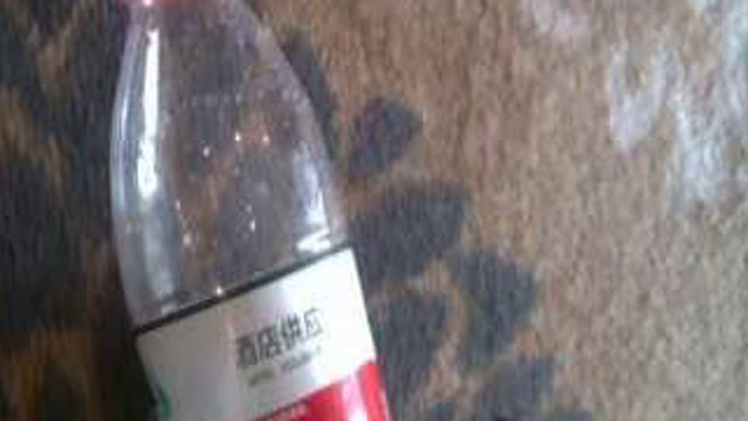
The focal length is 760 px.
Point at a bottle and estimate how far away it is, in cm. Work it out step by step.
Location: (230, 223)
Opposite edges: (115, 232), (334, 183)
Apparent size = √((334 − 115)² + (232 − 183)²) = 224 px
Physical size ≈ 5.8 cm
Distance from the camera = focal length × physical size ÷ apparent size = 760 × 5.8 ÷ 224 = 19.7 cm
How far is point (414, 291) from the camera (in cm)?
26.5
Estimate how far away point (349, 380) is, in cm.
18.8
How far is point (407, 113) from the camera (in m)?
0.27
